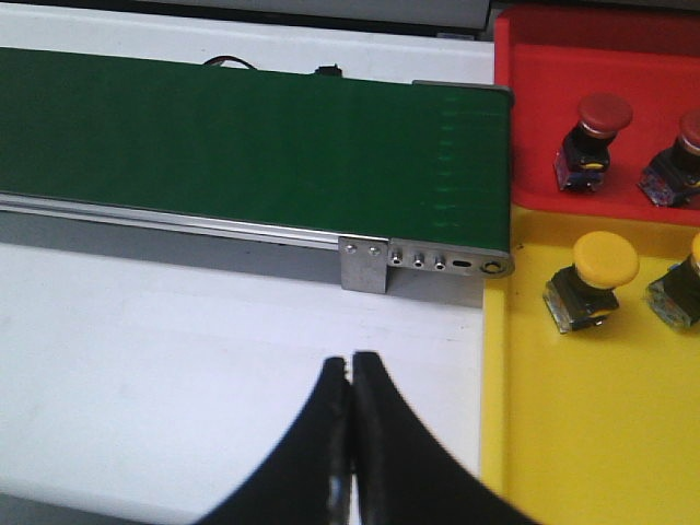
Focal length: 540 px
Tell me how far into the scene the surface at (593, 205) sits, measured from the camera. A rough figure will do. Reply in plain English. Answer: Somewhere near 400 mm.
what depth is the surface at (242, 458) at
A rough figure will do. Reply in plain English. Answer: About 343 mm from the camera.
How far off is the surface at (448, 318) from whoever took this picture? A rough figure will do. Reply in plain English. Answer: About 391 mm from the camera.
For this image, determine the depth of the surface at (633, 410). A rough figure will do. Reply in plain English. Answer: Around 348 mm.
